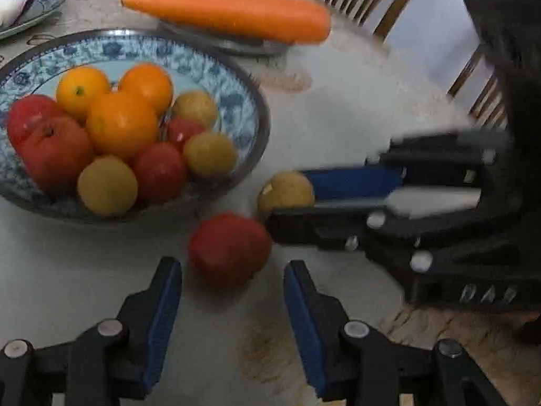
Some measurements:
(1) i wonder if the red tomato at x=230, y=247 is wider than 2.5 in
(yes/no)
Solution: No.
(2) What is the distance between the camera and the red tomato at x=230, y=247 in inches? Roughly is fine.
Solution: 5
